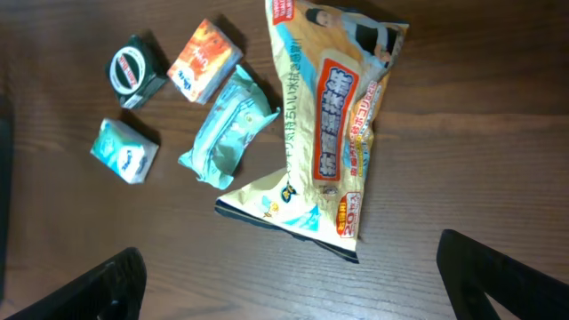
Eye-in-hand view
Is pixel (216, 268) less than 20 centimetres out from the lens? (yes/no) no
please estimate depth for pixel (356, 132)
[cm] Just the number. 23.9
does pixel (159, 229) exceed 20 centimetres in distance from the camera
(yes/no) yes
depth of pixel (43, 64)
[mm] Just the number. 432
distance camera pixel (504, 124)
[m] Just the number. 0.237
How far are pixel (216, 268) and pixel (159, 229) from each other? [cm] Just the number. 9.0
